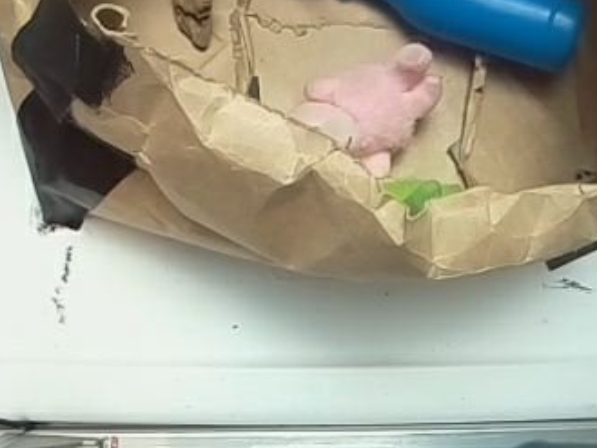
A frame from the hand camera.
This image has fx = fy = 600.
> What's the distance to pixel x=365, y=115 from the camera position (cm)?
25.9 centimetres from the camera.
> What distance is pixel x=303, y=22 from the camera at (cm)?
Roughly 28.9 centimetres from the viewpoint.
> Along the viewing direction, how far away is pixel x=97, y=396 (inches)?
Its depth is about 9.9 inches.
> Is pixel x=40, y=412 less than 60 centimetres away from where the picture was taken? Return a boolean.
true
